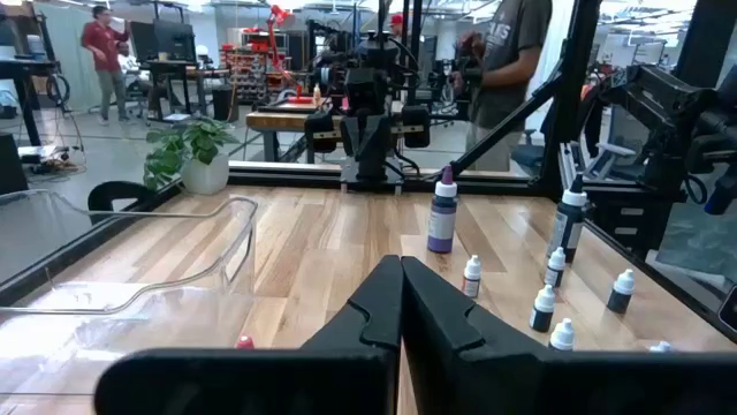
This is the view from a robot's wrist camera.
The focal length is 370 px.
How much up or down, in tool terms, separates the jaws' aim from the white-capped bottle @ x=541, y=317? (Unit: centimeters) Answer in JSON. Positive means up.

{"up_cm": -18.1}

How far is the white-capped bottle @ x=541, y=317 laterally from where the fingertips are? (Unit: centimeters) Answer in JSON. Count left as positive.

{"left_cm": -16.6}

How far must the jaws travel forward to reach the level of the white-capped bottle @ x=541, y=317? (Unit: centimeters) Answer in JSON.

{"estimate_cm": 22.9}

